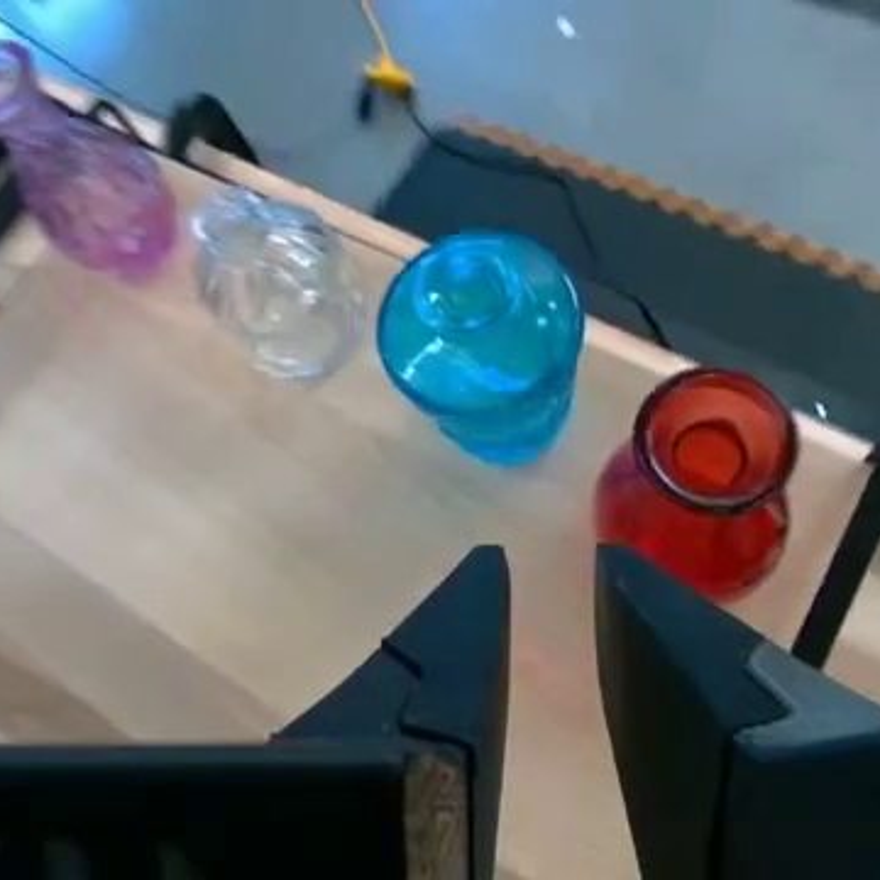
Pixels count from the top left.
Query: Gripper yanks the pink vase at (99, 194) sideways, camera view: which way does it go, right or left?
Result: right
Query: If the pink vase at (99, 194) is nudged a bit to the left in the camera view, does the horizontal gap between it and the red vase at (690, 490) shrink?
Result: no
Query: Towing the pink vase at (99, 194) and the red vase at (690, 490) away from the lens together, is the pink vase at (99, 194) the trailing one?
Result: no
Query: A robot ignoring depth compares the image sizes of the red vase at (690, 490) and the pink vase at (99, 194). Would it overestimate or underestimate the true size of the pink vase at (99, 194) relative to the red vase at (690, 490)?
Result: underestimate
